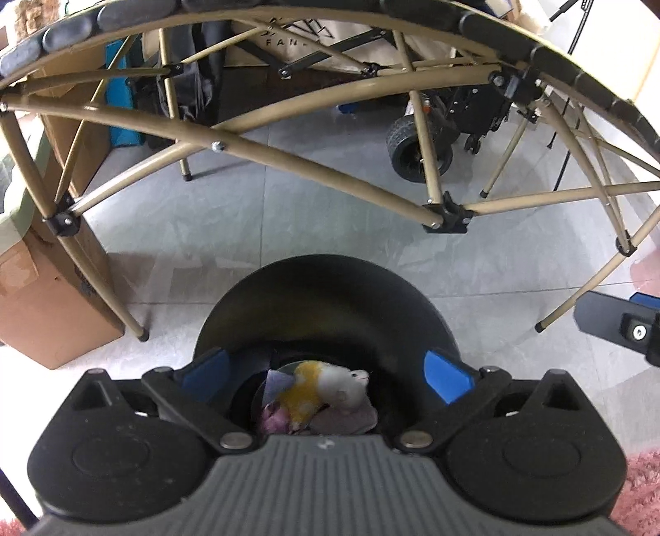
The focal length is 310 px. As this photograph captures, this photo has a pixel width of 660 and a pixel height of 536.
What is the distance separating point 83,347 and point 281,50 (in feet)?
2.418

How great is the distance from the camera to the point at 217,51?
48.6 cm

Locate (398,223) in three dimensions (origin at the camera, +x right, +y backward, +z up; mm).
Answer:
(163, -705, 121)

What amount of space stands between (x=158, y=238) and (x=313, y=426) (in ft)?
1.642

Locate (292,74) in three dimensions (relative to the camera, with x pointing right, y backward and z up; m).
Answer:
(-0.081, -0.584, 0.450)

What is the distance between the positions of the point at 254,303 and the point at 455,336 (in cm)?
43.4

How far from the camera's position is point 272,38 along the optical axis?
0.524 meters

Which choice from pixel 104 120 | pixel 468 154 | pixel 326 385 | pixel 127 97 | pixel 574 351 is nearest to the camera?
pixel 104 120

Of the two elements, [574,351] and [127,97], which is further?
[127,97]

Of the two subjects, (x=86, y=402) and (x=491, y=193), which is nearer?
(x=86, y=402)

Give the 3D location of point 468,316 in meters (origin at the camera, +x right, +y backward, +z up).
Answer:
(0.291, -0.590, -0.085)

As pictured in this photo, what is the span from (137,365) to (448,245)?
0.703 m

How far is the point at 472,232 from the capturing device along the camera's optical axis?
72.7 cm

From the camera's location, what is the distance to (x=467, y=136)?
1.000 meters

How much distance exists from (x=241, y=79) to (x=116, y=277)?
0.953m

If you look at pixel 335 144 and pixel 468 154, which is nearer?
pixel 335 144

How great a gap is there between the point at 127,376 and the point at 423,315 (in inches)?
19.35

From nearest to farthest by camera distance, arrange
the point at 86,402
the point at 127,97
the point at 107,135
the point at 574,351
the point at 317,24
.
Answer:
the point at 86,402, the point at 317,24, the point at 574,351, the point at 127,97, the point at 107,135

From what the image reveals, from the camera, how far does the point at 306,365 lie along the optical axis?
445 mm

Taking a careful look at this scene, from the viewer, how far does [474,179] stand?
860 millimetres

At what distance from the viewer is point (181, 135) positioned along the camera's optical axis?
174 mm

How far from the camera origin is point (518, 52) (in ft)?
0.248

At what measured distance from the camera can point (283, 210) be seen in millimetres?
683
